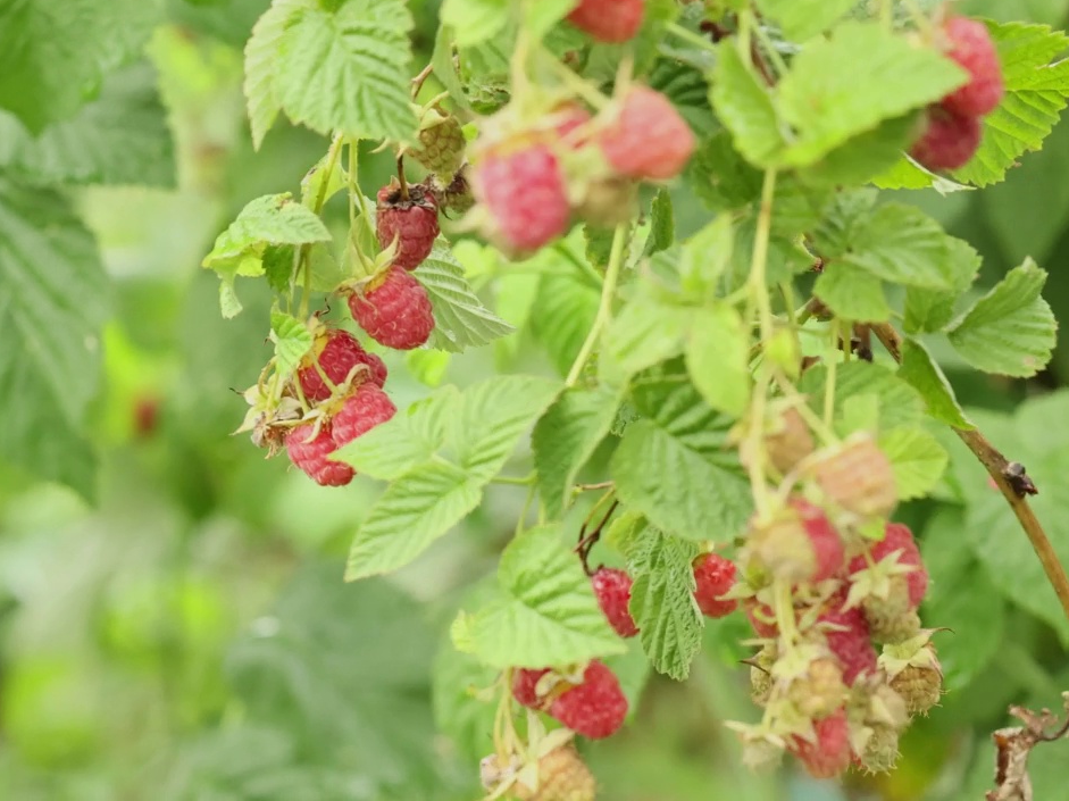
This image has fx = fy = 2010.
Could you work out the distance between the ripe red raspberry at (522, 191) and the raspberry cluster at (835, 609)?
11.4cm
Between the spot at (833, 498) and the spot at (678, 77), which is at greater depth?
The spot at (678, 77)
Estimate depth: the ripe red raspberry at (522, 191).
38.2cm
Is the camera more than 70cm away from the raspberry cluster at (835, 609)?
No
The spot at (777, 459) and the spot at (7, 30): which is further from the camera?
The spot at (7, 30)
So how far is the spot at (678, 77) from the spot at (833, 498)?
11.2cm
